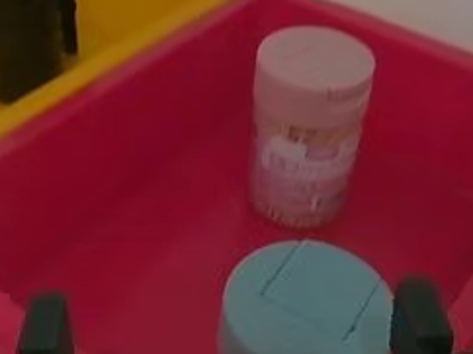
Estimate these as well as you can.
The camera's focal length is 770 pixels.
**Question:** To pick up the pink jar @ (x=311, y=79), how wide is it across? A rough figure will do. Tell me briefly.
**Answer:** About 5 centimetres.

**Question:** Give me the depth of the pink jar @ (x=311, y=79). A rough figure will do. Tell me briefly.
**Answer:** Depth: 31 centimetres.

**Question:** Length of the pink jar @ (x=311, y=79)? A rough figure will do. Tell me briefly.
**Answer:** Around 9 centimetres, longest side.

